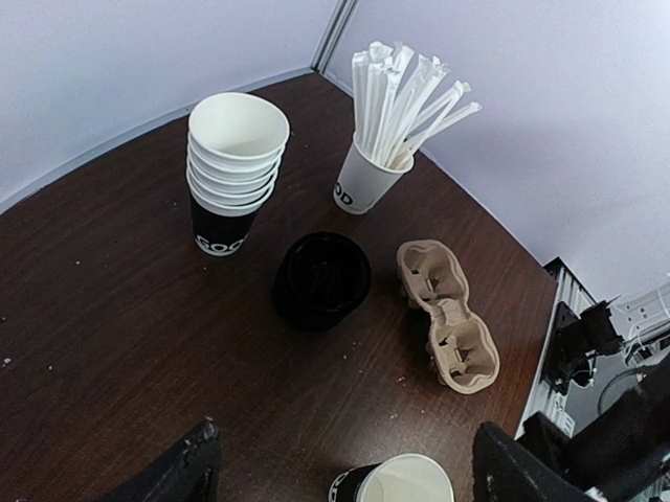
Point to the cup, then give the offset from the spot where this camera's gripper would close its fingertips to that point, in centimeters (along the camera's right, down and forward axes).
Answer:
[404,485], offset (5.3, 14.9, 17.8)

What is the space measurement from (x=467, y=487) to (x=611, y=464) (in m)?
0.297

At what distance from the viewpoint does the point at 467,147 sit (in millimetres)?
682

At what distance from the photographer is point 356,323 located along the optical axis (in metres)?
0.428

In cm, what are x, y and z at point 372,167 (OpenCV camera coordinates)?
(3.5, -11.7, 43.0)

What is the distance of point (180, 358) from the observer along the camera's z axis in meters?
0.325

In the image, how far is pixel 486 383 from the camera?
15.73 inches

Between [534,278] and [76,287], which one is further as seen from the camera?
[534,278]

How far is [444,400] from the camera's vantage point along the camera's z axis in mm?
417

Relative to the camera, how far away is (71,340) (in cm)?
28.2

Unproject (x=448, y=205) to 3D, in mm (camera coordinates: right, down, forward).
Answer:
(193, -104, 628)

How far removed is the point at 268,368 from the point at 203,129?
247 mm

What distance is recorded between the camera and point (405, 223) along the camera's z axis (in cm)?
55.4

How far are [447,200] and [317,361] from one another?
0.406m

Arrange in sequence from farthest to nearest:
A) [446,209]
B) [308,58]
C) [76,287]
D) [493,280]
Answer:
[308,58] → [446,209] → [493,280] → [76,287]

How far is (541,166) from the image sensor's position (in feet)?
2.000

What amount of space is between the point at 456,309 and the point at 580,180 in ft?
1.346

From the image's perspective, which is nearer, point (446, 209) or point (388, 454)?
point (388, 454)
